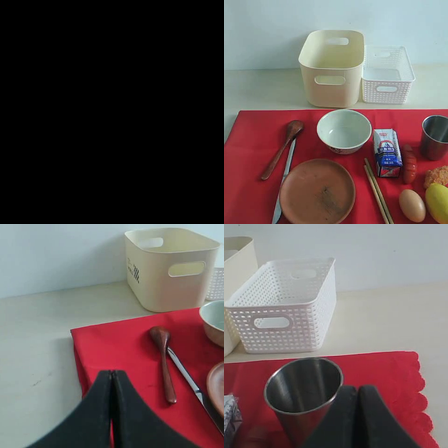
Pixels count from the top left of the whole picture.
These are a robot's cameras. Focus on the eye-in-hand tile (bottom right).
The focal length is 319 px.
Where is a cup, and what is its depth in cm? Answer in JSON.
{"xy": [304, 394], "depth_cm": 36.0}
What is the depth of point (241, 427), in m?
0.374
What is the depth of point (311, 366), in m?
0.346
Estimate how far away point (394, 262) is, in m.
0.674
